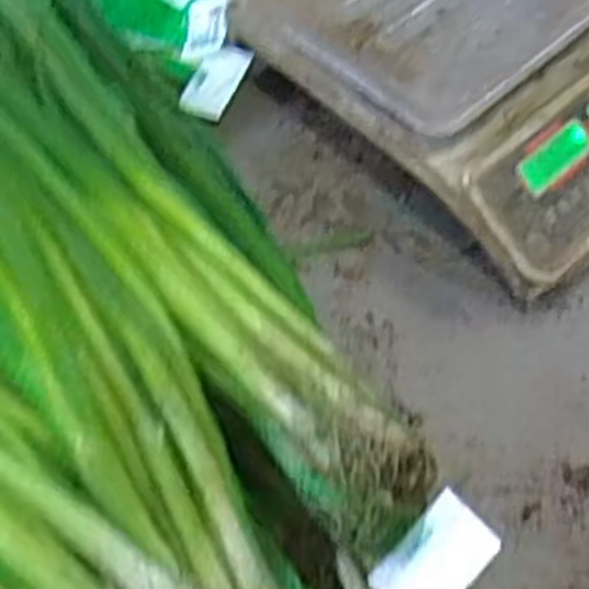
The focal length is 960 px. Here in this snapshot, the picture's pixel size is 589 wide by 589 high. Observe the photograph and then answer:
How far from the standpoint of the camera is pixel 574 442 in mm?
596

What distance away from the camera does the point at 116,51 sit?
71.2 cm

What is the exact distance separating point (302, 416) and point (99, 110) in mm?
250

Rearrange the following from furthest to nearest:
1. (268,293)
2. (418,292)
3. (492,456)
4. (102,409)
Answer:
(418,292), (492,456), (268,293), (102,409)

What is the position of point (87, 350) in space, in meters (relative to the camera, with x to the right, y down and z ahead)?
(-0.104, 0.028, 0.495)

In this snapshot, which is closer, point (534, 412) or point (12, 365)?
point (12, 365)

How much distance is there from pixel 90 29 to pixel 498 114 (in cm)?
31.0

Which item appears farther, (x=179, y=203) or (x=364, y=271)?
(x=364, y=271)

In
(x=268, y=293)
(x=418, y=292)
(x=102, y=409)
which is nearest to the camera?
(x=102, y=409)

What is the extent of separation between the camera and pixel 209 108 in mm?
749

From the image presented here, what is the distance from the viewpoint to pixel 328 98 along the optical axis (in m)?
0.674

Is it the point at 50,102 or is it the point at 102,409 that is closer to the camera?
the point at 102,409

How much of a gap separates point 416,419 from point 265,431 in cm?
13.7

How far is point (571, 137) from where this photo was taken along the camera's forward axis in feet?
2.084

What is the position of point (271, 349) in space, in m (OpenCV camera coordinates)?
(-0.012, 0.029, 0.518)

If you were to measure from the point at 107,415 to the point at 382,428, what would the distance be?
0.136 metres

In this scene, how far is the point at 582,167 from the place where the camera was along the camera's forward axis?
2.094ft

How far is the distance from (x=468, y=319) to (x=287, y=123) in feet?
0.760

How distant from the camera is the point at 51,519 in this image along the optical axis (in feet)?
1.450

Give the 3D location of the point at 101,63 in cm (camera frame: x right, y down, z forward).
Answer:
(-13.6, -16.3, 67.3)

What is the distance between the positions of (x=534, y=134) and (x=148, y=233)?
26.5 centimetres

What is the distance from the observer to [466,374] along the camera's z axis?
0.631 m

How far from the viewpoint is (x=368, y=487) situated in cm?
46.8
